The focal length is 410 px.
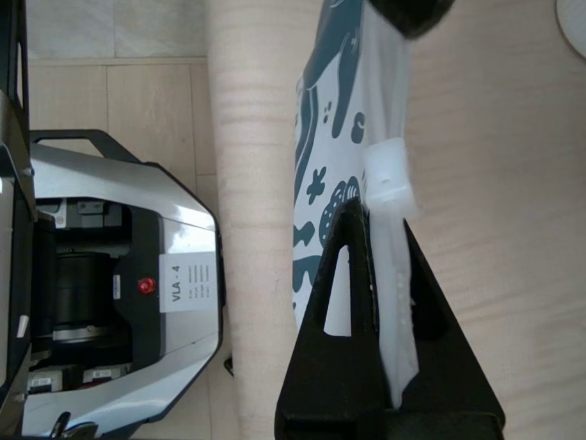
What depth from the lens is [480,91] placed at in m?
0.28

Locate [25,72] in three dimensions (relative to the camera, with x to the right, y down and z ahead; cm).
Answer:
(-28.4, -15.8, 46.7)

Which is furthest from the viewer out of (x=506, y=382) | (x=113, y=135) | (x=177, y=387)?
(x=113, y=135)

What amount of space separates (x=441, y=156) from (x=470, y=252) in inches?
2.65

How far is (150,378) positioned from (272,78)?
0.62 metres

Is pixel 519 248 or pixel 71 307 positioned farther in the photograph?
pixel 71 307

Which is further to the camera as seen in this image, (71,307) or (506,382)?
(71,307)

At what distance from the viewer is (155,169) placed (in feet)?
2.66

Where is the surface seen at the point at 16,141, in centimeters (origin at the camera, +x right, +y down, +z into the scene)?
(-27.4, -7.8, 43.6)

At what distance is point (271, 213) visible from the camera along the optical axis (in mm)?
259

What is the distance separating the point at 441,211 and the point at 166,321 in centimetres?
60.5

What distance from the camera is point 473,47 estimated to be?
288mm

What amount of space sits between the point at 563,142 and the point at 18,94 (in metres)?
0.51

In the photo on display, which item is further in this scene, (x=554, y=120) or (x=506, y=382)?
(x=554, y=120)

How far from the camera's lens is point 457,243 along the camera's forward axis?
0.26 m

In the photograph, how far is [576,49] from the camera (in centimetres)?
29.0

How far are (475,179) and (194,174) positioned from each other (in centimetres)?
88.9

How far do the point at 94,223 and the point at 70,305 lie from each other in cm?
15.4

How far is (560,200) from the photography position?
0.895 ft

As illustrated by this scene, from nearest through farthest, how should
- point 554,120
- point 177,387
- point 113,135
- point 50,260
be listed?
point 554,120 < point 50,260 < point 177,387 < point 113,135

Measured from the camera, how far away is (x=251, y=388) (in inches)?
9.75

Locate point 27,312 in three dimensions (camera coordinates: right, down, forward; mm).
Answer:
(-260, 91, 427)

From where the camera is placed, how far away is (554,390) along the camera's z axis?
0.25m
